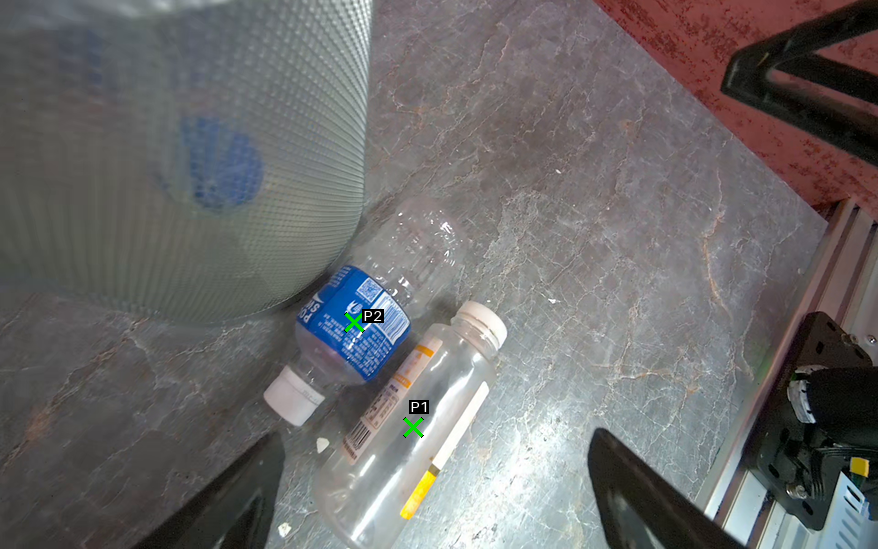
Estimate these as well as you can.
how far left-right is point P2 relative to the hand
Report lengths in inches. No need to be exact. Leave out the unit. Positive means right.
-2
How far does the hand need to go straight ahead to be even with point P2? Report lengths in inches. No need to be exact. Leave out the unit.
4
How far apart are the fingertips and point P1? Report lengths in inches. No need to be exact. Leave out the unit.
4
